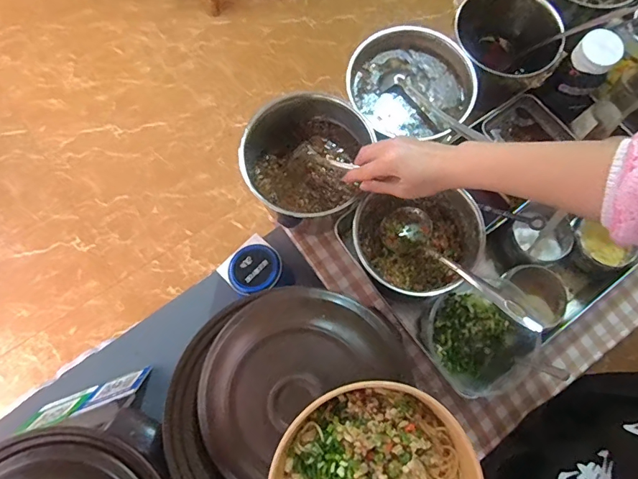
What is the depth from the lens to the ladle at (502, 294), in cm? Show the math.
Edges: (391, 213), (540, 332)
Real span across the line of sight: about 23.3 cm
Apparent span = sqrt((540 - 391)^2 + (332 - 213)^2) = 191 px
Focal length: about 450 px
Distance from the camera = focal length * real span / apparent span = 450 * 23.3 / 191 = 54.9 cm
